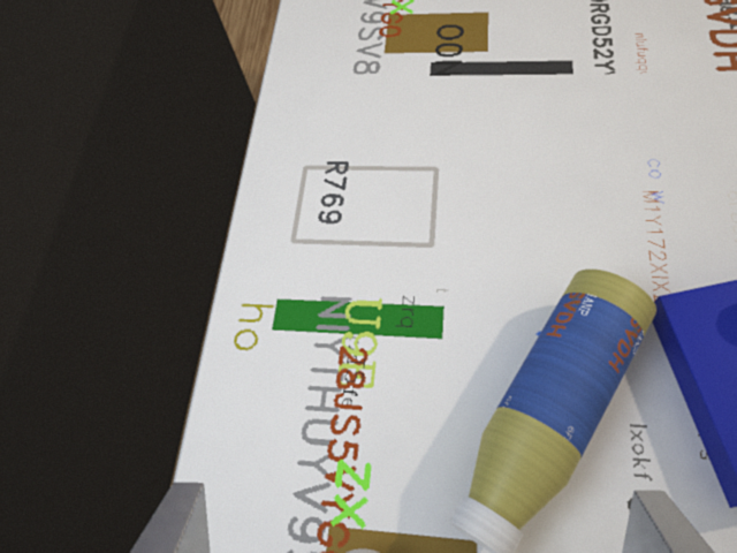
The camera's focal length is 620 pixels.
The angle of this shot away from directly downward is 27 deg.
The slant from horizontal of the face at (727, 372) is 0 deg.
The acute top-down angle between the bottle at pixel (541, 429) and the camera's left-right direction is 56 deg.
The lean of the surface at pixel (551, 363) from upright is 63 deg.
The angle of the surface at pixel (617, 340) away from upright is 59 deg.
